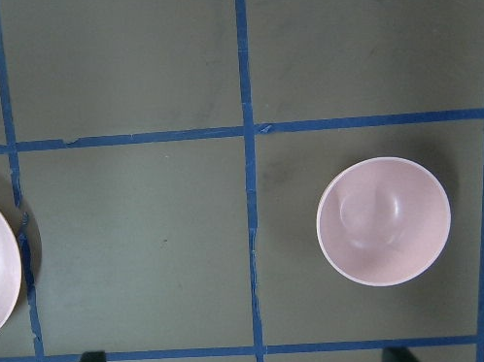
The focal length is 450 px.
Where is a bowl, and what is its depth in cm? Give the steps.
Location: (384, 210)
Opposite edges: (383, 157), (383, 285)
Span in pixels = 285 − 157 = 128 px
Actual span ≈ 11.7 cm
Depth = focal length × actual span / span in pixels = 450 × 11.7 / 128 = 41.1 cm
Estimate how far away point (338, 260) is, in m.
0.42
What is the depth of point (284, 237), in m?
0.46
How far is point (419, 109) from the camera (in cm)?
43.5
